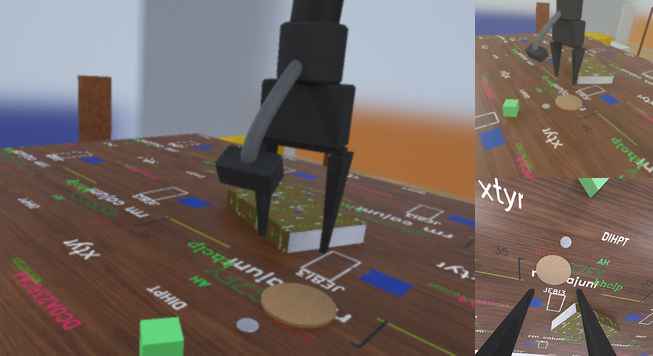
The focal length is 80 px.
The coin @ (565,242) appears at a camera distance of sixteen centimetres.
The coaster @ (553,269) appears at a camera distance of nineteen centimetres.
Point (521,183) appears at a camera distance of twelve centimetres.
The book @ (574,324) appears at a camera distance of twenty-six centimetres.
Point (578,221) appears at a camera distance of fourteen centimetres.
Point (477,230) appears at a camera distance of fifteen centimetres.
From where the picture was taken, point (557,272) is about twenty centimetres away.
